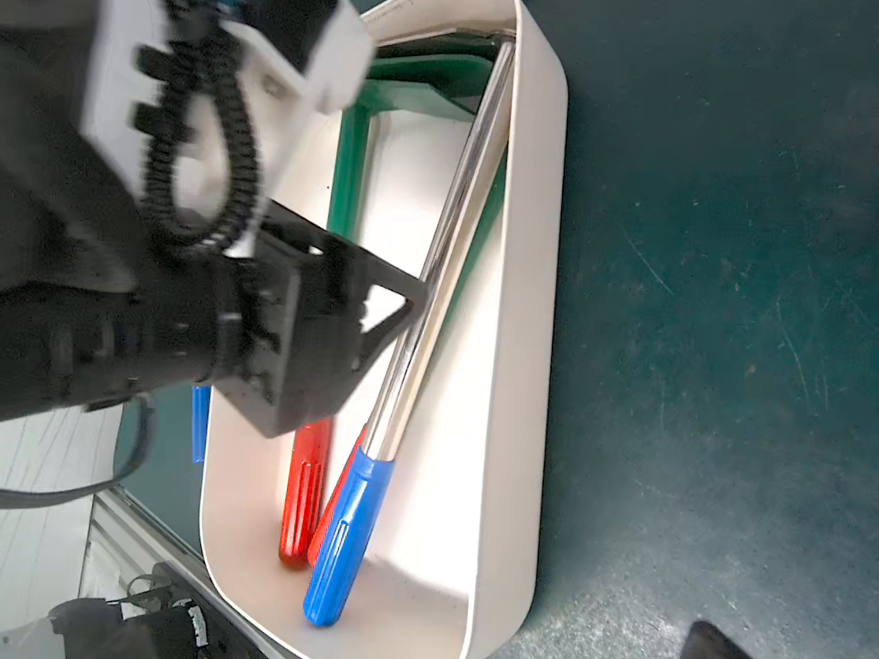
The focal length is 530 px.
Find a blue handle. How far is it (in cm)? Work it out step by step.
Position in the image: (363, 493)
Edge pixels: (314, 624), (372, 460)
Apparent size = √((372 - 314)² + (624 - 460)²) = 174 px
Actual size ≈ 10.4 cm
Depth = focal length · actual size / apparent size = 530 · 10.4 / 174 = 31.7 cm
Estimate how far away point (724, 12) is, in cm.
27.0
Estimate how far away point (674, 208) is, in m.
0.275
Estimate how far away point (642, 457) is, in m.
0.272
